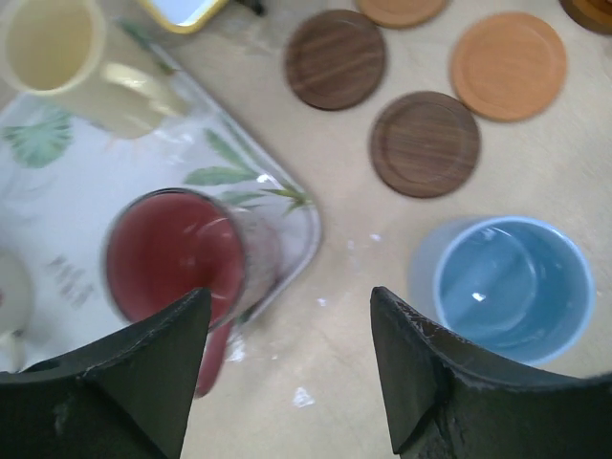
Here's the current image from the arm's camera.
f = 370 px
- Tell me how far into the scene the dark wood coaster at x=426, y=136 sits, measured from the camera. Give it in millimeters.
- The depth is 308 mm.
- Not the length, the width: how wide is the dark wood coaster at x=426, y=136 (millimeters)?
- My estimate is 87 mm.
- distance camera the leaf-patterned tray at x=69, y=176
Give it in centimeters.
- It's 35.2 cm away.
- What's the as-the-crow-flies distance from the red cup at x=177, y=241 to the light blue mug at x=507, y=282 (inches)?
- Estimated: 10.2 in.
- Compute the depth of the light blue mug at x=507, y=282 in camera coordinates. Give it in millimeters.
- Maybe 295 mm.
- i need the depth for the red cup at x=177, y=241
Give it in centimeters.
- Its depth is about 28.2 cm.
